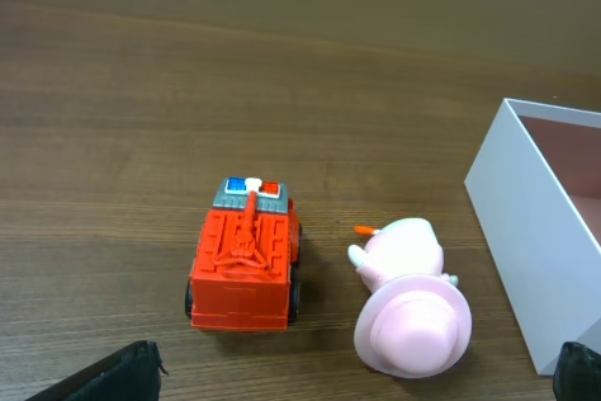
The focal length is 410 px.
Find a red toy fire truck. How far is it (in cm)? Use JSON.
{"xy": [241, 298], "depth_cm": 20.3}
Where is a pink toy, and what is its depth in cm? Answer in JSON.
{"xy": [413, 325], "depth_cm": 21.4}
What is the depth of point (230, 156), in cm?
36.1
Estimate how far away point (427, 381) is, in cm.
24.6
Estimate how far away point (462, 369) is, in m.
0.256
